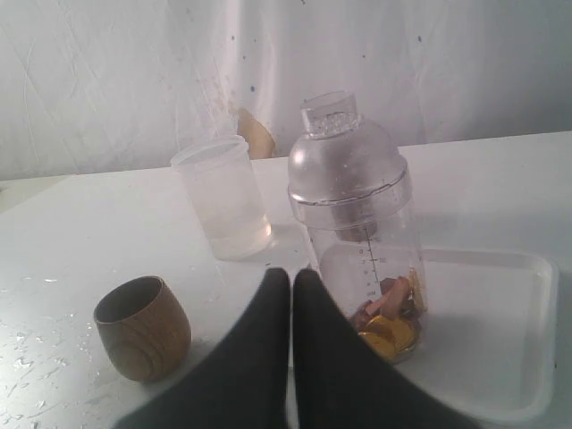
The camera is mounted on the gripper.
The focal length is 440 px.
<question>Looking at this photo, would you say pixel x=172, y=98 is nearer to the camera than pixel x=352, y=195? (yes/no)</question>
<answer>No.</answer>
<question>Estimate how far from the lens pixel x=197, y=138 is. I need it in inches. Reply in plain English.</question>
<answer>Along the camera's viewing axis, pixel x=197, y=138 is 42.4 in out.</answer>
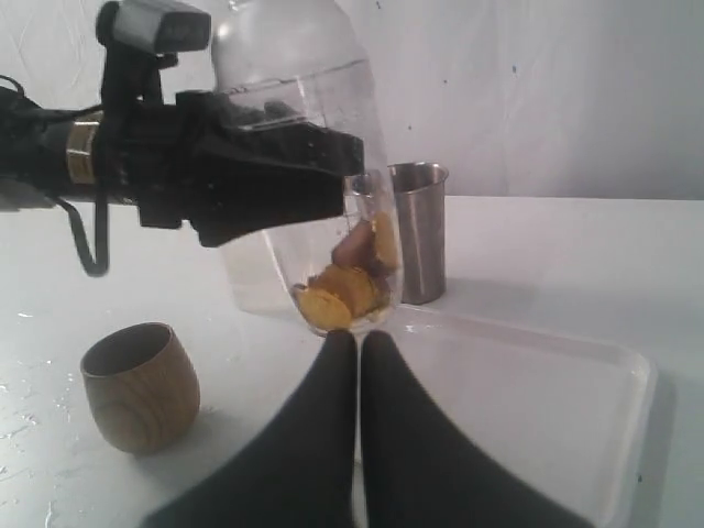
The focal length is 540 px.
<question>Looking at this photo, would you say pixel x=532, y=314 is nearer to the camera than pixel x=178, y=429? (yes/no)</question>
<answer>No.</answer>
<question>Estimate how far from the lens pixel x=700, y=32 is. I need it in inches. Reply in plain English.</question>
<answer>Along the camera's viewing axis, pixel x=700, y=32 is 24.1 in out.</answer>
